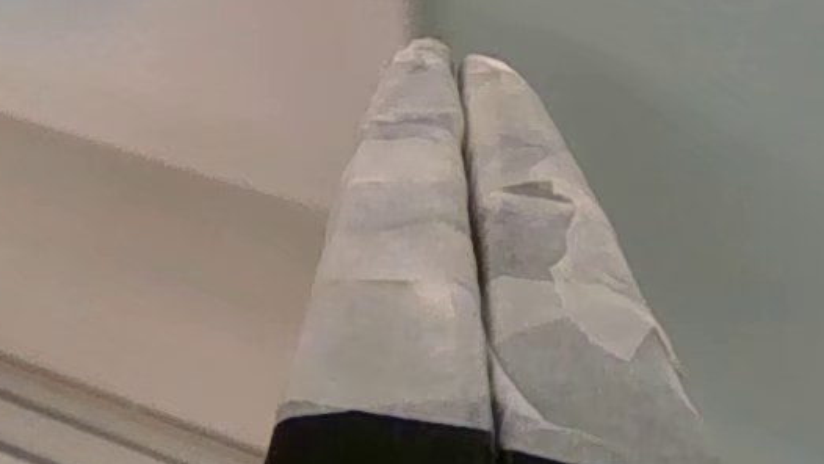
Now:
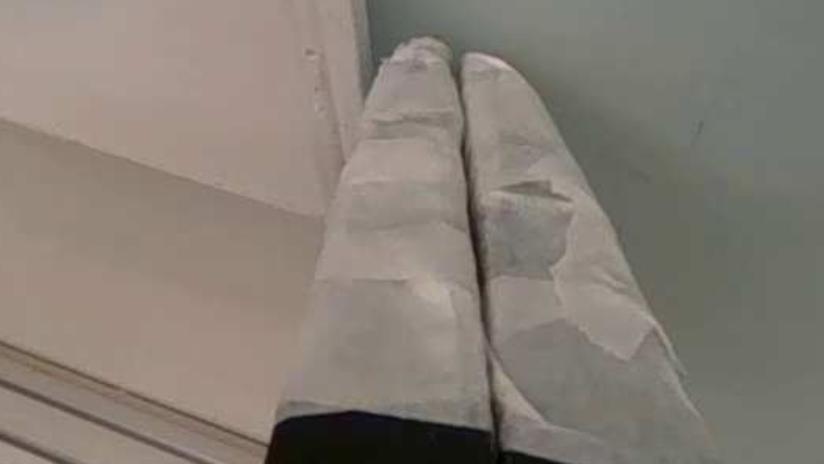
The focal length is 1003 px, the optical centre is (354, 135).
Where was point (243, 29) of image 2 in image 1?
[265, 42]
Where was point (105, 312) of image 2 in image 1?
[118, 331]
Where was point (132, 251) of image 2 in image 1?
[144, 272]
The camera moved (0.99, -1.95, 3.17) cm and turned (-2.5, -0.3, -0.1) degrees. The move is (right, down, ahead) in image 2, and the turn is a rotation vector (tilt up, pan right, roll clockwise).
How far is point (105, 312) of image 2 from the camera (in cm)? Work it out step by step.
Same point in image 1: (118, 331)
Lens distortion: small
Corrected for the turn = (118, 331) rotated by (2.5, 0.3, 0.1) degrees = (125, 285)
Parallax in y = 285 - 312 = -27 px
Pixels from centre = 285 - 135 = 150 px
Depth = (focal length · move down - pixels from centre · move ahead) / parallax = (1003 · (-1.95) - 150 · 3.17) / (-27) = (-1955.85 - 475.5) / (-27) = -2431.35 / (-27) = 90.0 cm
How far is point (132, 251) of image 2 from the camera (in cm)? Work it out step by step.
Same point in image 1: (144, 272)
Lens distortion: small
Corrected for the turn = (144, 272) rotated by (2.5, 0.3, 0.1) degrees = (150, 227)
Parallax in y = 227 - 251 = -24 px
Pixels from centre = 227 - 135 = 92 px
Depth = (focal length · move down - pixels from centre · move ahead) / parallax = (1003 · (-1.95) - 92 · 3.17) / (-24) = (-1955.85 - 291.64) / (-24) = -2247.49 / (-24) = 93.6 cm
